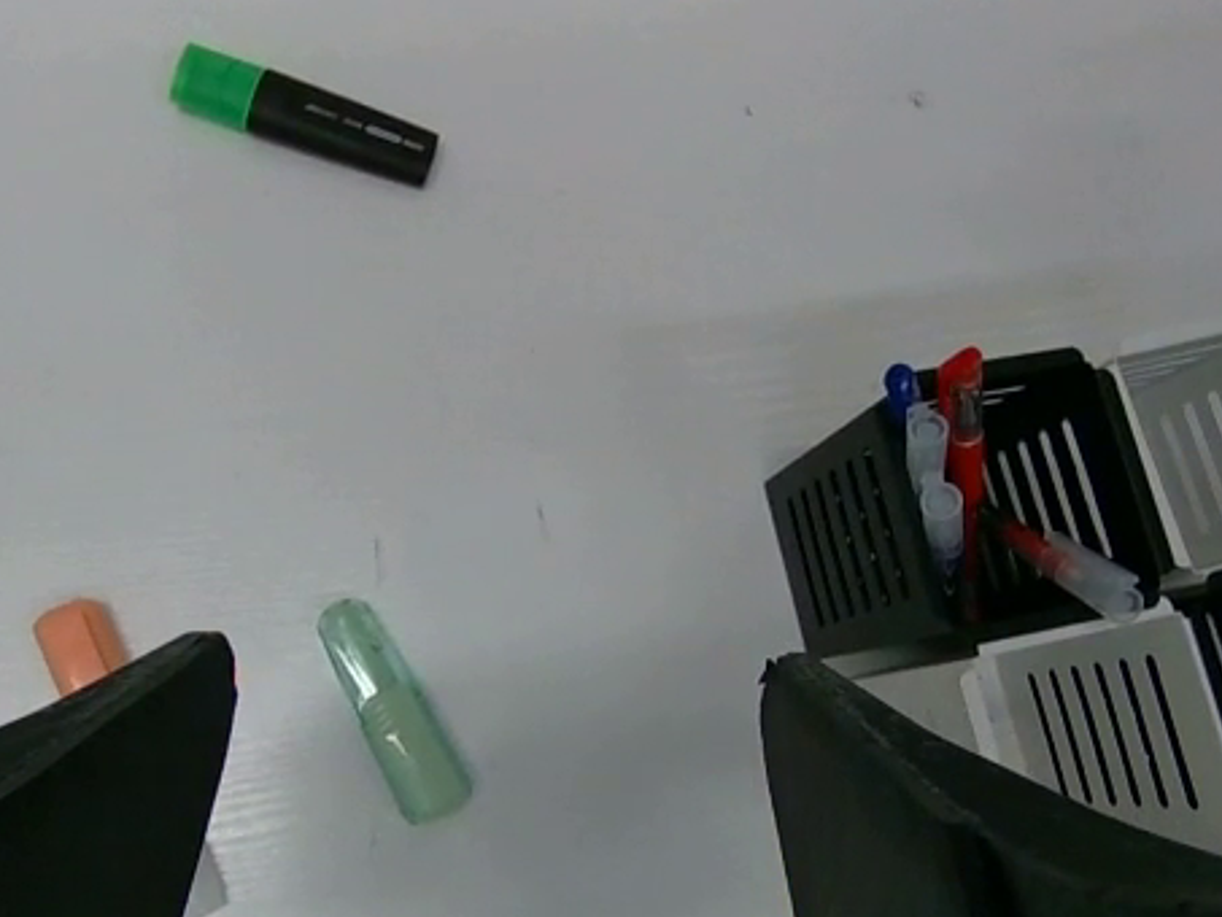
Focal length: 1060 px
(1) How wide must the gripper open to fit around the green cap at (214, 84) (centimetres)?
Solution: 3.0 cm
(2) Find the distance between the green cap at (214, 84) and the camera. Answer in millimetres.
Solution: 411 mm
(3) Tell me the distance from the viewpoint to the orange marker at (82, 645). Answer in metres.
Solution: 0.362 m
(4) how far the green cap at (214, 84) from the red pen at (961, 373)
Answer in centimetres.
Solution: 29.9 cm
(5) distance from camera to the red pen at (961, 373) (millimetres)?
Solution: 316 mm
